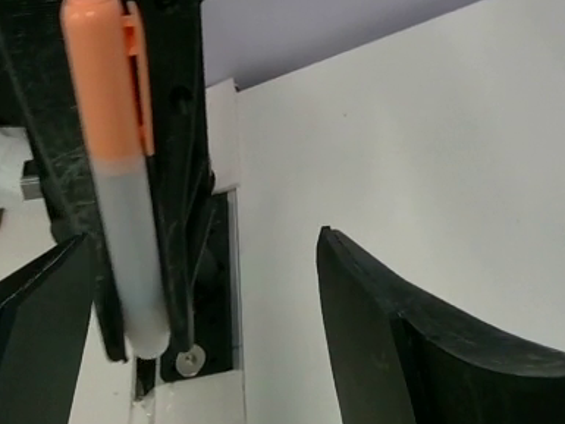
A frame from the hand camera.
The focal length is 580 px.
Input: Could you estimate how far point (x=162, y=153) is from the camera (centimeters)? Tell me briefly.
Output: I'd estimate 18.2 cm.
Input: Nearer to camera: point (x=21, y=368), or point (x=551, y=154)? Tell me briefly.
Output: Should be point (x=21, y=368).
Input: Give me the depth of point (x=564, y=396). Answer in centimeters. Tell me briefly.
Output: 4.7 cm from the camera.
Input: distance camera point (x=185, y=204)
Answer in centimeters. Tell me briefly.
Output: The depth is 18.9 cm.
Input: Depth estimate for point (x=361, y=93), please. Answer in centimeters. Tell me briefly.
Output: Roughly 63.4 cm.
Input: At what distance from the camera does point (x=471, y=140) appear (centimeters)? Tell me briefly.
Output: I'd say 54.7 cm.
Input: Quick check: how far is point (x=564, y=396) from point (x=185, y=204) (centimeters)? Tell me briefly.
Output: My estimate is 15.3 cm.
Input: need distance point (x=471, y=140) to point (x=361, y=93)
Answer in centimeters. Tell me briefly.
Output: My estimate is 13.8 cm.
